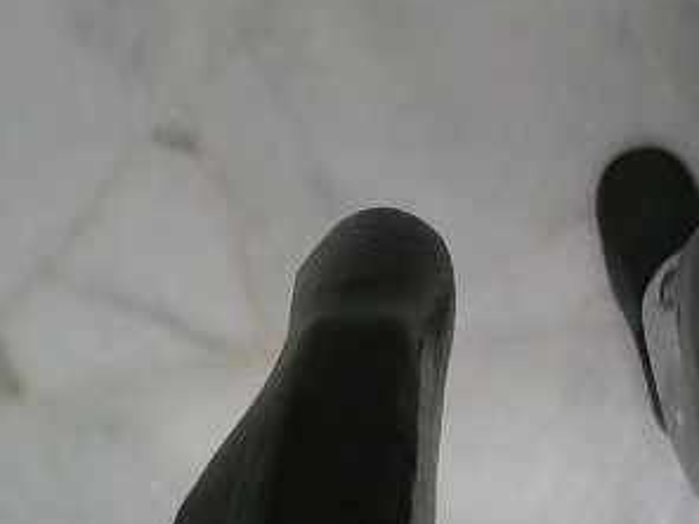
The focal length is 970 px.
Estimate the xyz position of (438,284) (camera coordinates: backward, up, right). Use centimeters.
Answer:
(-8.8, -0.2, 0.8)

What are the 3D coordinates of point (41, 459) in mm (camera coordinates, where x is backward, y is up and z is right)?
(-721, -139, -215)

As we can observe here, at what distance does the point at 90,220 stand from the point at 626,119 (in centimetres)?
36.7

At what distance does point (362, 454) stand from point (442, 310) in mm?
27

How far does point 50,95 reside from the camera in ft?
2.209

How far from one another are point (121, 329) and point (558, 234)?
308 mm

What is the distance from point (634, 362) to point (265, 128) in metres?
0.282

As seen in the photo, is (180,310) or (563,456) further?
(180,310)

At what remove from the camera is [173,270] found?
0.667m

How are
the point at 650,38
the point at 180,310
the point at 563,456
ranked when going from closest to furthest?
the point at 650,38 → the point at 563,456 → the point at 180,310

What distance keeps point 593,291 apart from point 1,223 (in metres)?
0.411

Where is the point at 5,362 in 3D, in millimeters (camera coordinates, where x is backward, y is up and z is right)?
(-717, -70, -239)

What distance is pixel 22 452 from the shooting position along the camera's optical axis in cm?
72.5

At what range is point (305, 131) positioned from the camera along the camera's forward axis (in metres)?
0.625

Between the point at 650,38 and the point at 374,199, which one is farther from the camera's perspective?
the point at 374,199

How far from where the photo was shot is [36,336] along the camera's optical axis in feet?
2.317

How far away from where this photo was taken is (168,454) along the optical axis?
69.2cm

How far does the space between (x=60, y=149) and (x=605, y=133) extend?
36.8 centimetres

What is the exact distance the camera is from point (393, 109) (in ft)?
1.988

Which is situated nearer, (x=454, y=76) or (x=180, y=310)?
(x=454, y=76)

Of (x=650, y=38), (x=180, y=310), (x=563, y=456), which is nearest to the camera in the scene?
(x=650, y=38)

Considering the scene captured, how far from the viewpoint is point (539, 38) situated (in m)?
0.573

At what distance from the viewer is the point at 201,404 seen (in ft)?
2.225
